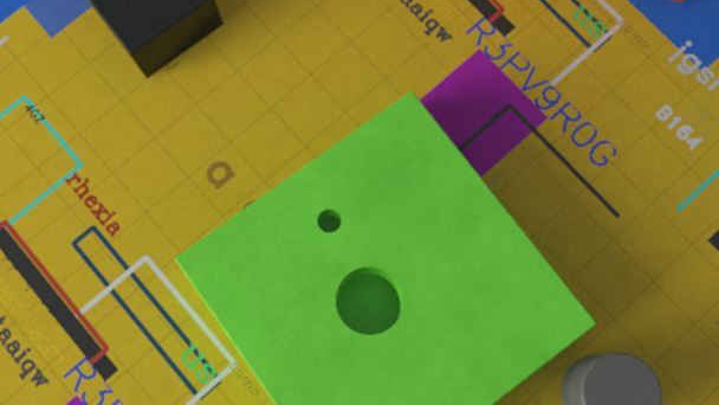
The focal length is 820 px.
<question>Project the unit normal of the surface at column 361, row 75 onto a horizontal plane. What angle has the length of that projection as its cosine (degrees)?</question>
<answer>~90°.</answer>
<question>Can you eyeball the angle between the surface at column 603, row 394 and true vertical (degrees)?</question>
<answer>~90°.</answer>
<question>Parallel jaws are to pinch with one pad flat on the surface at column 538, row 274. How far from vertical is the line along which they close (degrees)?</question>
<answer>~0°.</answer>
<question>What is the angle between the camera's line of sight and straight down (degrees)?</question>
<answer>~12°.</answer>
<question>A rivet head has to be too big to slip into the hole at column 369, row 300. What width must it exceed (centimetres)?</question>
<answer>~3 centimeters.</answer>
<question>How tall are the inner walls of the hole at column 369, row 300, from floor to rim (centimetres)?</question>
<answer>~2 centimeters.</answer>
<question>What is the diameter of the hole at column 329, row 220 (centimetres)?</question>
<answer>~1 centimeter.</answer>
